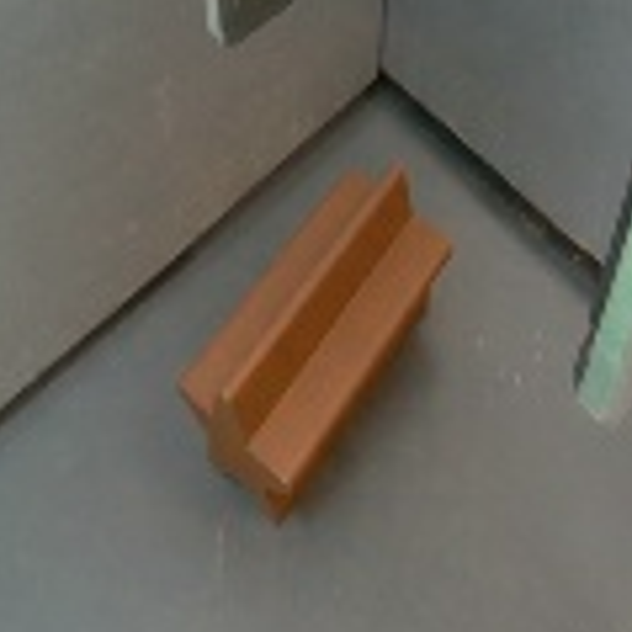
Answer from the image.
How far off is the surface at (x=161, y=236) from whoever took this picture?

35.7 centimeters.

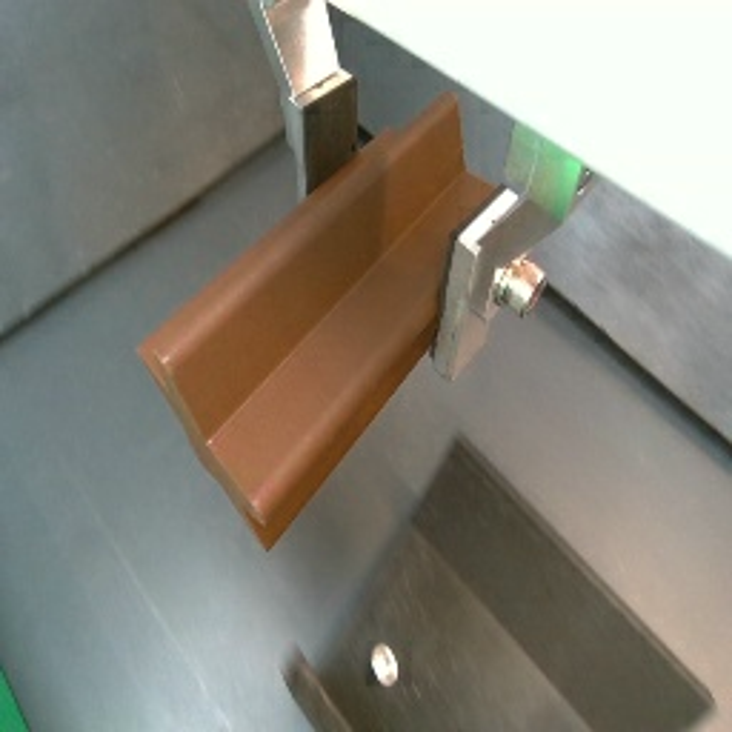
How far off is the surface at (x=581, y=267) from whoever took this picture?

27.0 centimeters.

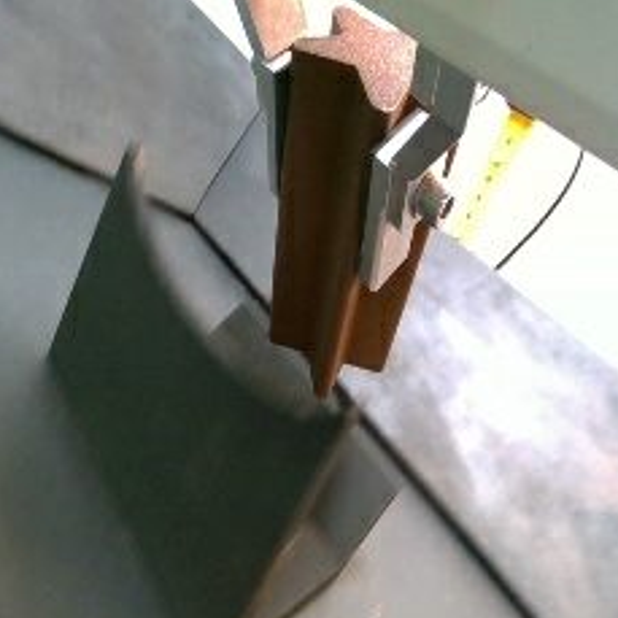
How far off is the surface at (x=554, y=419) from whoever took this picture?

33.9 centimeters.

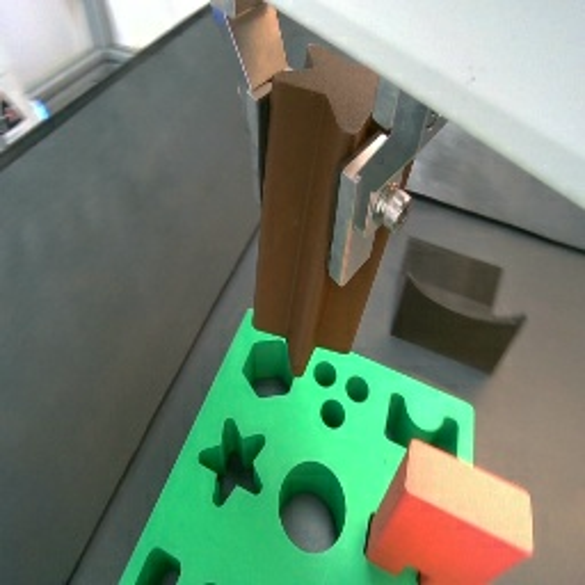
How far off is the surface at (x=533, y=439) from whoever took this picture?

36.6 centimeters.

